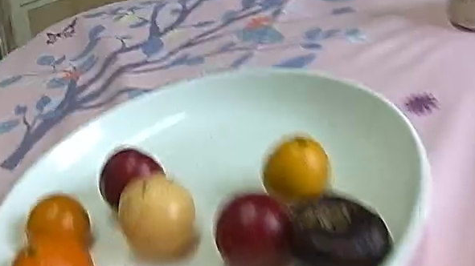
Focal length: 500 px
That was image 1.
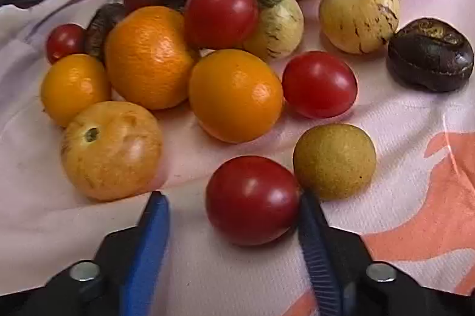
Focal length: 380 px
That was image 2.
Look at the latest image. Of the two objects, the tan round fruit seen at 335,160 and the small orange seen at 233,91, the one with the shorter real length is the tan round fruit.
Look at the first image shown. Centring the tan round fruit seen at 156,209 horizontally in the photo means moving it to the right.
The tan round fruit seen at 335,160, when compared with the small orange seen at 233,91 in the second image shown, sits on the right.
